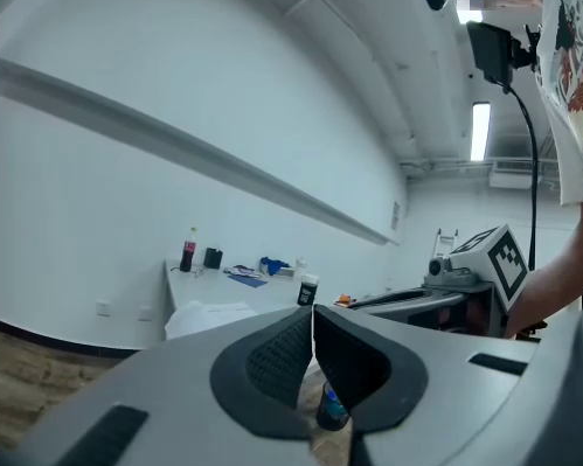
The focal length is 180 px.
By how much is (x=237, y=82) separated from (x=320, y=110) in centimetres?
87.6

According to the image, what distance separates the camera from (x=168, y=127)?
820 mm

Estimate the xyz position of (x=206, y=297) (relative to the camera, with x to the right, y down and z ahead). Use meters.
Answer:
(-0.352, 0.267, 0.684)

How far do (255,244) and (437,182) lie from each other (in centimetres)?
400.1

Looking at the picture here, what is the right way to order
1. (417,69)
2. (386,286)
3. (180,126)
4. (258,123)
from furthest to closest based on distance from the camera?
1. (386,286)
2. (417,69)
3. (258,123)
4. (180,126)

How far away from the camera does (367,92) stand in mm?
1797

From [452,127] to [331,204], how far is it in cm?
250.0

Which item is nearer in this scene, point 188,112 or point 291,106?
point 188,112

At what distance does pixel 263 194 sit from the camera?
4.650 feet

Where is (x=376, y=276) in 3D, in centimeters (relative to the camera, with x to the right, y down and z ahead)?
(159.7, 84.1, 309.2)

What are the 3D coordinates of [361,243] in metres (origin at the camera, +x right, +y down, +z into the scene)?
(1.058, 0.170, 2.552)

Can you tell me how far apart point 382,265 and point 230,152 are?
329.6 centimetres

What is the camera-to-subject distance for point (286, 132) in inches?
51.14

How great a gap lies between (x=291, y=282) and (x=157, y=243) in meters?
0.949

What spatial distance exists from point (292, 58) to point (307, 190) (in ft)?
4.185

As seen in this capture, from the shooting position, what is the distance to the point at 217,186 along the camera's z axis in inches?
46.26

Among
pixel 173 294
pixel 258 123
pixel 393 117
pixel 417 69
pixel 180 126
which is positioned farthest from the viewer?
pixel 393 117

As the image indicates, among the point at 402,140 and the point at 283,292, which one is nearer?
the point at 283,292

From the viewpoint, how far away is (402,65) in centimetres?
133.3

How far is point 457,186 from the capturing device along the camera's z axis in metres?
2.715

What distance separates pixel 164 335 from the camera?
3.324 feet

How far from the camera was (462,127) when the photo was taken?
1.704 metres
